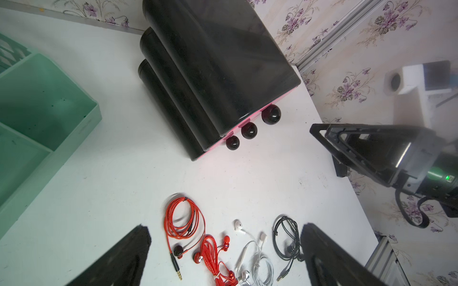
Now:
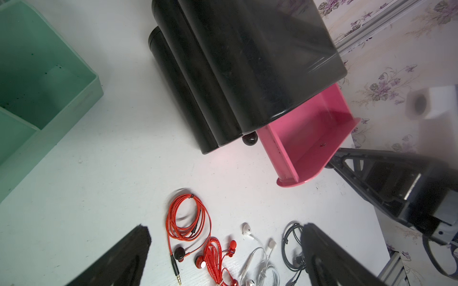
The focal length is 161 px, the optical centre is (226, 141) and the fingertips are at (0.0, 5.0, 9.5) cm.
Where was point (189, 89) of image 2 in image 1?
[176, 107]
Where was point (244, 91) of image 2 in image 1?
[216, 103]
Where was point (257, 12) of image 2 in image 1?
[221, 45]
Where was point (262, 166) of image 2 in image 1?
[248, 168]
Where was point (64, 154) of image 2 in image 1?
[71, 172]
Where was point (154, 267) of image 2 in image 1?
[156, 265]
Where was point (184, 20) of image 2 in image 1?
[167, 54]
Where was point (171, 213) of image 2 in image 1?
[168, 215]
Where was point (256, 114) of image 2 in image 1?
[227, 119]
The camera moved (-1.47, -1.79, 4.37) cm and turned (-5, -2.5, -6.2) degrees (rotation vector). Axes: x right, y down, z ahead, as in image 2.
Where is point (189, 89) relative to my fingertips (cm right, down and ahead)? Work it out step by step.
Same point in image 1: (176, 107)
Lens distortion: small
With the camera's turn undone = (176, 107) rotated by (5, 2.5, 6.2) degrees = (187, 88)
Shift in x = 187 − 189 = -2 px, too small to triangulate
Depth by eye ≈ 23.7 cm
Right of the camera ≈ -5.4 cm
Down from the camera ≈ -7.1 cm
Offset = (right, down, depth) − fingertips = (-5.4, -7.1, 23.7) − (0.0, 5.0, 9.5) = (-5.4, -12.1, 14.2) cm
Between the fingers? no
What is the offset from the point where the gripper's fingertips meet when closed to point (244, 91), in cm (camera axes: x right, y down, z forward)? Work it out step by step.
Same point in image 1: (216, 103)
Lens distortion: small
With the camera's turn undone = (216, 103) rotated by (5, 2.5, 6.2) degrees = (228, 87)
Shift in x = 228 − 244 = -16 px
Pixels from centre = 228 − 226 = 2 px
Depth = (focal length × move right − pixels from centre × move ahead) ÷ shift = (161 × (-1.47) − 2 × 4.37) ÷ (-16) = (-236.67 − 8.74) ÷ (-16) = -245.41 ÷ (-16) = 15.3 cm
Right of the camera ≈ 1.8 cm
Down from the camera ≈ -4.5 cm
Offset = (right, down, depth) − fingertips = (1.8, -4.5, 15.3) − (0.0, 5.0, 9.5) = (1.8, -9.5, 5.8) cm
Between the fingers? no
